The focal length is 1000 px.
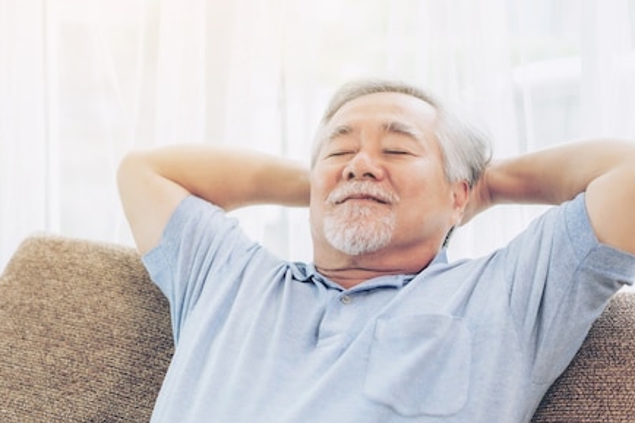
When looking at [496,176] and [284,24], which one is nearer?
[496,176]

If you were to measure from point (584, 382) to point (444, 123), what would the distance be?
49 cm

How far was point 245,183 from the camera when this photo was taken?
1750 millimetres

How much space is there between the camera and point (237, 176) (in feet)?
5.74

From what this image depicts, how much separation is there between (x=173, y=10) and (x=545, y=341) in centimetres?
123

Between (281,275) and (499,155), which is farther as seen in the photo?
(499,155)

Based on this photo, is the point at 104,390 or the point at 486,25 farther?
the point at 486,25

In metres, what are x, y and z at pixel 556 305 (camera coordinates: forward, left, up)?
(1.34, -0.32, -0.13)

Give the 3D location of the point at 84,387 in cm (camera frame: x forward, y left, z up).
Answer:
(159, 38, -28)

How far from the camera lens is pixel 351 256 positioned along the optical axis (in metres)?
1.58

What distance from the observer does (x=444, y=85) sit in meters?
1.92

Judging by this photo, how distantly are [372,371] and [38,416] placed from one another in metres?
0.58

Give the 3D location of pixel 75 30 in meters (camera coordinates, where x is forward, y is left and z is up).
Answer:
(2.40, 0.58, 0.44)

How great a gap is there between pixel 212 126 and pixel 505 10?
2.49 feet

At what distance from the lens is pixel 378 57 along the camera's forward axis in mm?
2105

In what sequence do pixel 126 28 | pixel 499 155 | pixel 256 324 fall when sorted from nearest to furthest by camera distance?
pixel 256 324 < pixel 499 155 < pixel 126 28

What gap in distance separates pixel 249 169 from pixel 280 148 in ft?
1.33

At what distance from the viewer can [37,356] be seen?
164cm

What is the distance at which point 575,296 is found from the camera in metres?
1.33

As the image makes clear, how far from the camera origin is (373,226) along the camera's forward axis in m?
1.53

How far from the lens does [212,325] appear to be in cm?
151

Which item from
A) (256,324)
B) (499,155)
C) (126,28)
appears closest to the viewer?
(256,324)

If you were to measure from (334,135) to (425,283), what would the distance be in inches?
12.2
